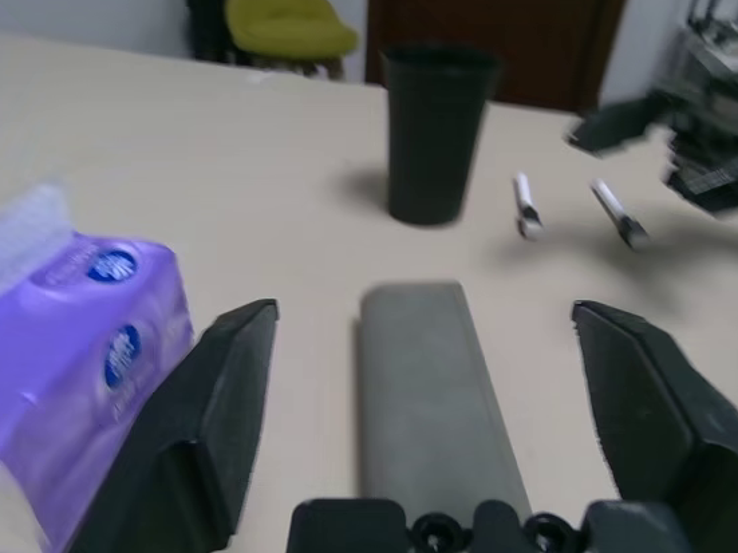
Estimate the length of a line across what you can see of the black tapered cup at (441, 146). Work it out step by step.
Real size: about 13.0 cm
Edges: (441, 44), (441, 222)
Size in pixels = 222 - 44 = 178 px
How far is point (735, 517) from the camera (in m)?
0.07
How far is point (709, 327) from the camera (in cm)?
31.6
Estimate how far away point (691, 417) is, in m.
0.08
